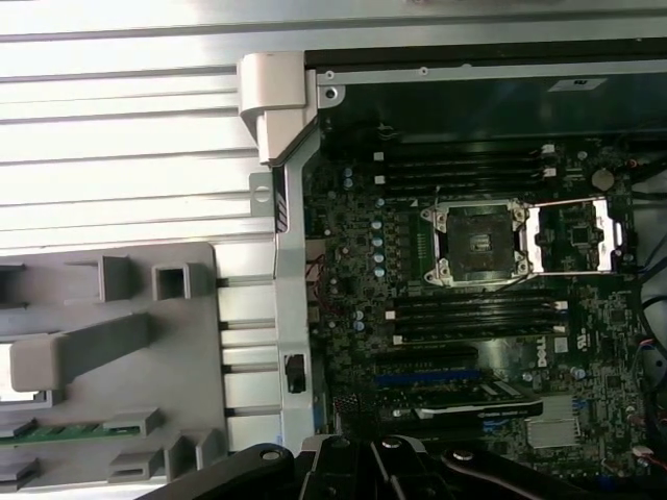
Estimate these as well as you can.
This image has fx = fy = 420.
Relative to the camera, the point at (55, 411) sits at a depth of thirty-seven centimetres.
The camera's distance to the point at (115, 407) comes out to thirty-seven centimetres.
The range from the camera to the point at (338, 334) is thirty-six centimetres.
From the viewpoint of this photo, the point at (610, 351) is thirty-seven centimetres away.
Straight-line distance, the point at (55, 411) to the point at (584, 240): fifty centimetres.
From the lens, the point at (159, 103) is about thirty-eight centimetres away.
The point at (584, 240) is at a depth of thirty-seven centimetres.
